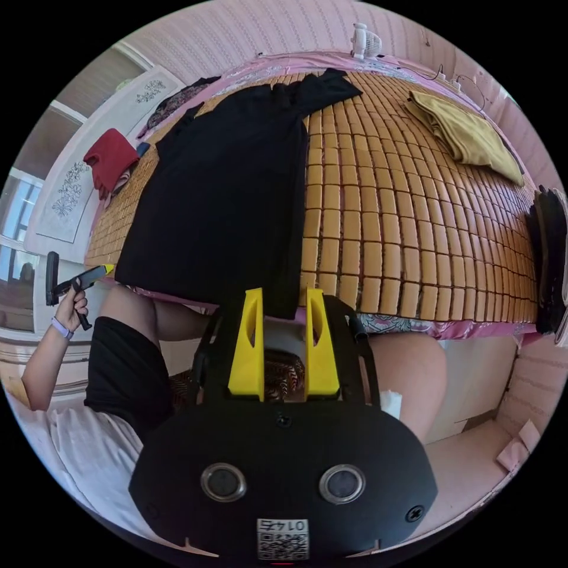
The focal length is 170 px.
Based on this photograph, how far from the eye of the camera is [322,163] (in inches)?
7.61

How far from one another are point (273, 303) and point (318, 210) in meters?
0.124

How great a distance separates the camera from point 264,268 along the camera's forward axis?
0.193 meters

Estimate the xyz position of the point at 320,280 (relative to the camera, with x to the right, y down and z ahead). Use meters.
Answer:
(0.040, -0.009, 0.178)

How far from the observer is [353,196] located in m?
0.177

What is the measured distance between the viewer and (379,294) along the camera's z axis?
0.163m

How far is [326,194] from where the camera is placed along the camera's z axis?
186mm

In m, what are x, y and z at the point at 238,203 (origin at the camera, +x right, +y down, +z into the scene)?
(-0.065, -0.121, 0.211)

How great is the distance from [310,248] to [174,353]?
3.778 feet

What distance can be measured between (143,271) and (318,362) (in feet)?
1.150

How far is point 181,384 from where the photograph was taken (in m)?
0.323

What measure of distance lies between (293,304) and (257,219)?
0.118 m

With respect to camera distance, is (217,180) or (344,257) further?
(217,180)

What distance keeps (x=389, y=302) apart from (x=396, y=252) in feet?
0.184

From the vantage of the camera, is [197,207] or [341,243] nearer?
[341,243]

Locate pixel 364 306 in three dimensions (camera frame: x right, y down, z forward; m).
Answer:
(0.087, 0.019, 0.166)

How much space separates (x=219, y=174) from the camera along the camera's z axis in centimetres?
22.8

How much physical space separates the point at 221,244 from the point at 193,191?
13.6 centimetres

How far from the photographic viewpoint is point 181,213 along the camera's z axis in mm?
238

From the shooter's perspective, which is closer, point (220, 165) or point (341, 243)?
point (341, 243)

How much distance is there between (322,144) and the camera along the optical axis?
0.196 meters
